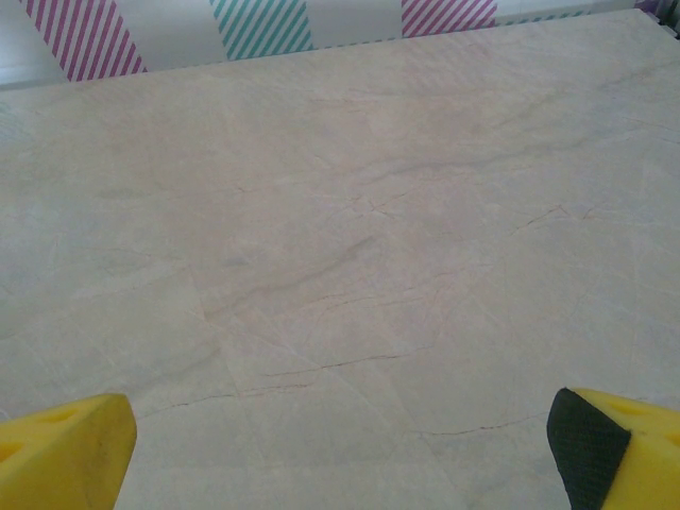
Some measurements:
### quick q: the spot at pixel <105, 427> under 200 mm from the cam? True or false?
true

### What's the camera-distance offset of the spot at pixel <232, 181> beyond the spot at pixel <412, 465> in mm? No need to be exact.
124

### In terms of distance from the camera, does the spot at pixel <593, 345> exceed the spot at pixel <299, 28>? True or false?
false

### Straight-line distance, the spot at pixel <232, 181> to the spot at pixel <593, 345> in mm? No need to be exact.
221

